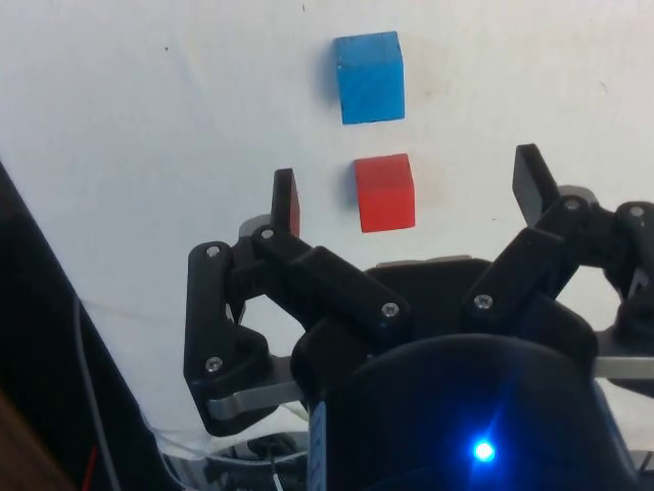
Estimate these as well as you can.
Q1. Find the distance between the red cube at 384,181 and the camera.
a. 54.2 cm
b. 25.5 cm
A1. a. 54.2 cm

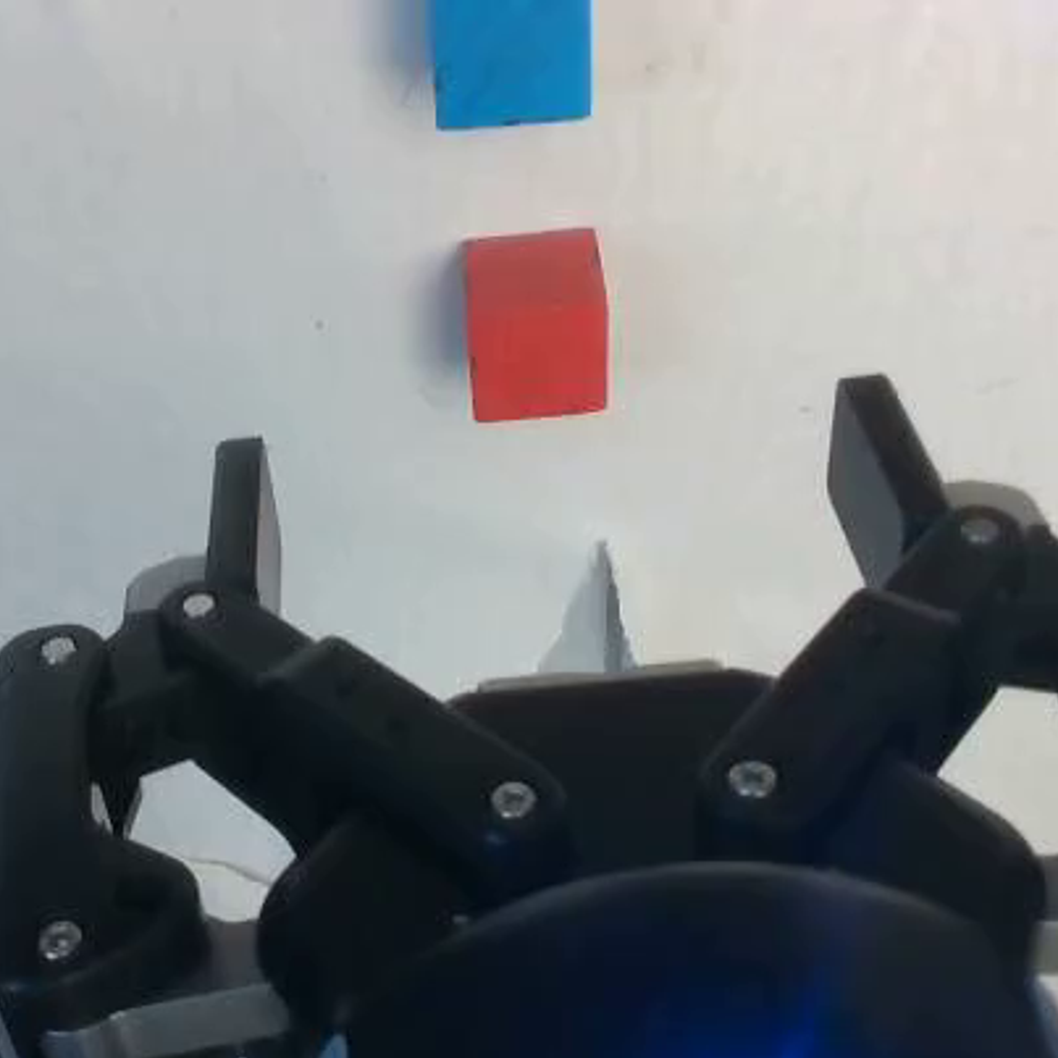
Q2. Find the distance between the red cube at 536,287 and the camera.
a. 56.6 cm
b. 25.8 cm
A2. a. 56.6 cm

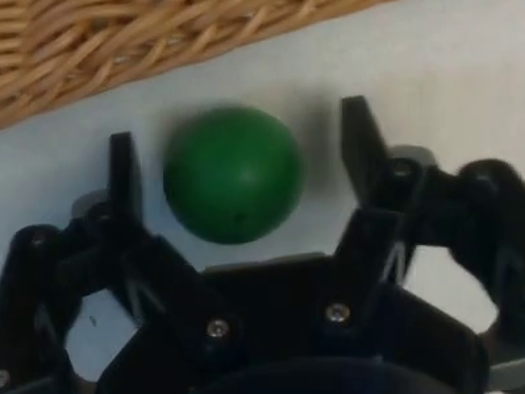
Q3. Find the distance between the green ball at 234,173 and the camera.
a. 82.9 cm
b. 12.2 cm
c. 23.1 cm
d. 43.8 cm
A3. c. 23.1 cm

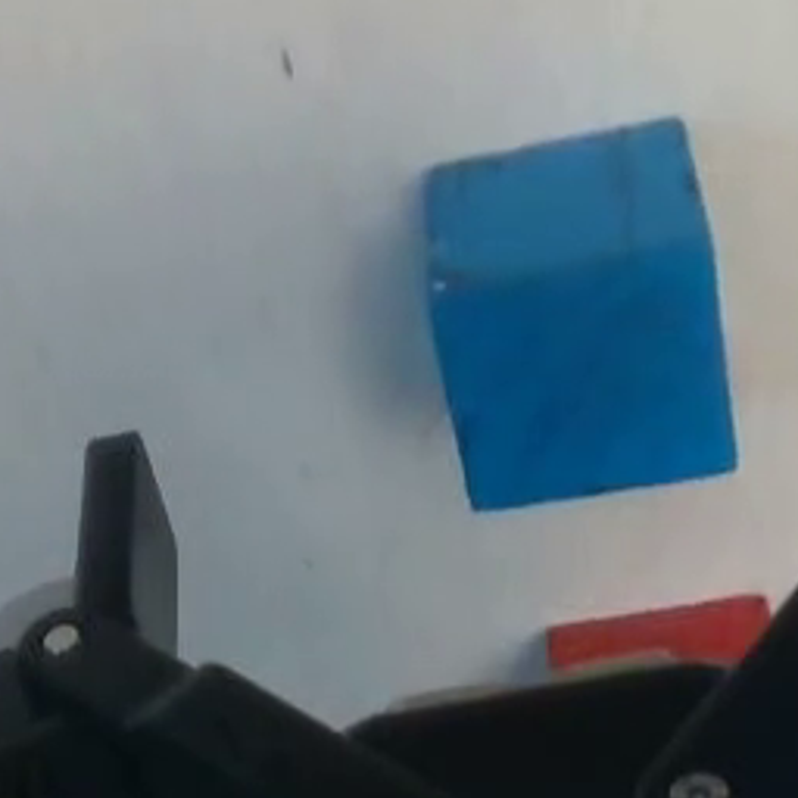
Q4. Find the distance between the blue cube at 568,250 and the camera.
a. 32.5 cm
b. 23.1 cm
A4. a. 32.5 cm

